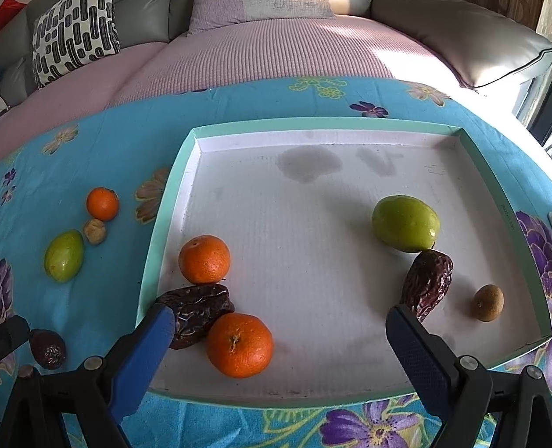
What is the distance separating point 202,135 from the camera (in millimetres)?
250

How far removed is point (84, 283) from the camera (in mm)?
191

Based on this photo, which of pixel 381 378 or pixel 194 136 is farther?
pixel 194 136

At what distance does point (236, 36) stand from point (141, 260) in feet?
1.757

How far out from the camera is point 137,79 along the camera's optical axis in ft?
1.471

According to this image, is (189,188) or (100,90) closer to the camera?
(189,188)

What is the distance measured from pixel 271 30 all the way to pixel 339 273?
56.8 cm

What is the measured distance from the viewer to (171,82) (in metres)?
0.407

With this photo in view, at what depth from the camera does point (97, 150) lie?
30.2 centimetres

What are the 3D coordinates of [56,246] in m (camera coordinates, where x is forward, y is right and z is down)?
(0.181, -0.196, 0.018)

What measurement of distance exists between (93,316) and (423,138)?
0.356 metres

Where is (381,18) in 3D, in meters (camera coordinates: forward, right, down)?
(0.619, 0.329, -0.654)

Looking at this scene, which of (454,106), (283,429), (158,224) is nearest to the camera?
(283,429)

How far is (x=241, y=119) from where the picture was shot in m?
0.298

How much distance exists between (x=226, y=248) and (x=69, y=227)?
0.200 m

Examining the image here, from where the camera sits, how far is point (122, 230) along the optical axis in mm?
222

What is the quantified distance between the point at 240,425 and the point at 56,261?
7.84 inches

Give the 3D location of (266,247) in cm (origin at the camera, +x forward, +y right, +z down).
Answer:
(19.8, -0.7, 1.7)

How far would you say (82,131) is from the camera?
1.116 feet

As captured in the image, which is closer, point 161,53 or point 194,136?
point 194,136

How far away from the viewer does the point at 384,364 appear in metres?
0.145

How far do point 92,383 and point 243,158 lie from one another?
23.0 centimetres

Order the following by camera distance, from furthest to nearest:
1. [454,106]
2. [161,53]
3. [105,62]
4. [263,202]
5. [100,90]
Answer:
[105,62], [161,53], [100,90], [454,106], [263,202]
